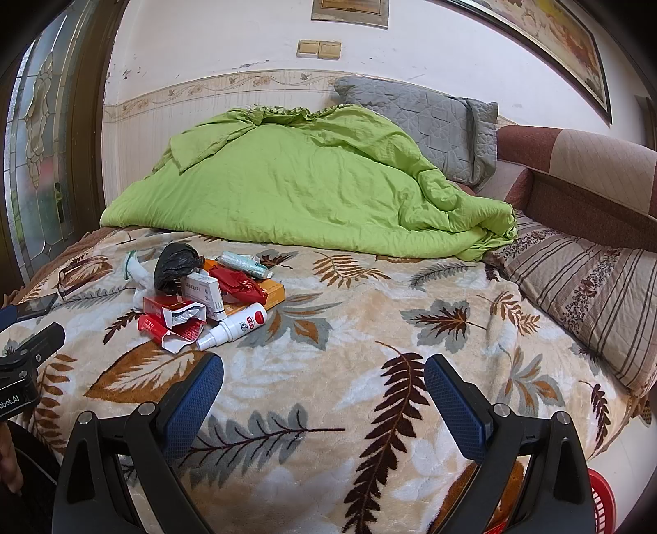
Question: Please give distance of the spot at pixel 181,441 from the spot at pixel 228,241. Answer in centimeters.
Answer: 57.8 centimeters

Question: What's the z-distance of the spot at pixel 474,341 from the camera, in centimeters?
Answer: 32.4 centimeters

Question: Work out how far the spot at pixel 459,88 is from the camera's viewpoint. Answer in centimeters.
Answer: 74.3 centimeters

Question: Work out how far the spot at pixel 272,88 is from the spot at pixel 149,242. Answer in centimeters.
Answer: 75.3 centimeters

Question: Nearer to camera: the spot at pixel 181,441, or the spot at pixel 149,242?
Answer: the spot at pixel 181,441

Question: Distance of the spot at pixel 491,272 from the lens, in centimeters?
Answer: 54.3 centimeters

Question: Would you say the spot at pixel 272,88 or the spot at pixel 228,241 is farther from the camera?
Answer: the spot at pixel 272,88

